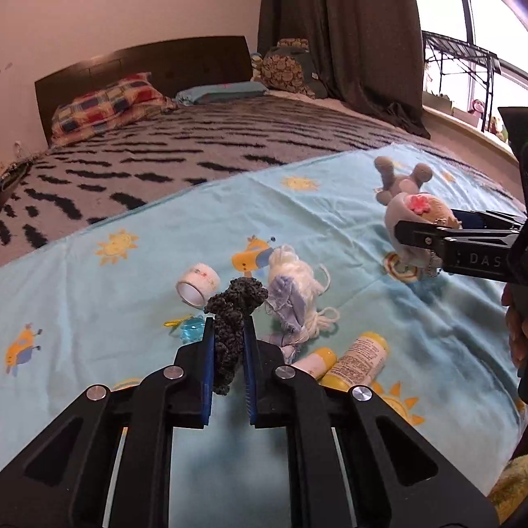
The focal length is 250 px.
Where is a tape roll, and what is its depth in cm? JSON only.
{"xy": [198, 282], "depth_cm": 20.5}
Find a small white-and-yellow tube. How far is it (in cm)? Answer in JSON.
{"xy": [314, 360], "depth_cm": 15.8}
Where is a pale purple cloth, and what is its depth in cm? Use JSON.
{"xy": [286, 312], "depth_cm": 15.8}
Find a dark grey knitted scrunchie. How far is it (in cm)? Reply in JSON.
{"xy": [233, 321], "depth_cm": 11.0}
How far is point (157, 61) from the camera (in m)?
1.157
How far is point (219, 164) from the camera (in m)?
0.460
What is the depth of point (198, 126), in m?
0.744
